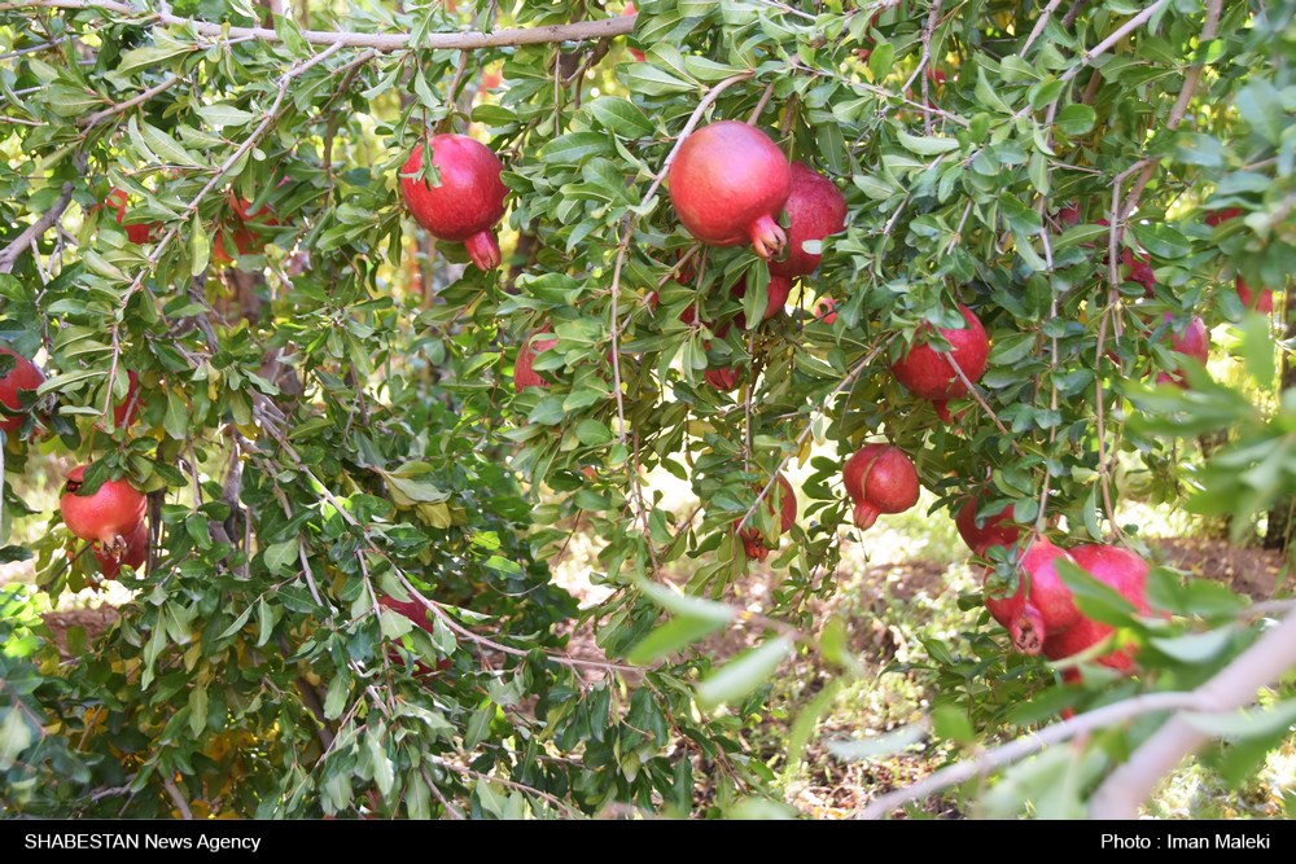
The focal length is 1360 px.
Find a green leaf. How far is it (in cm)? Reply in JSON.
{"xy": [743, 674], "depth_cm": 60.1}
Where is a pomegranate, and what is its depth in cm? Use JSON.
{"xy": [731, 187], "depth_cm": 92.5}
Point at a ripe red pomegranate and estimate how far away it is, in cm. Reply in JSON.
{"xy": [459, 194], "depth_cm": 114.0}
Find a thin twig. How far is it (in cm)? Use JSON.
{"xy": [1027, 748], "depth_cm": 60.3}
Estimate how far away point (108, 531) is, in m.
1.17
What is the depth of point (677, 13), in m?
1.06
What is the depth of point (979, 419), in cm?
109.3
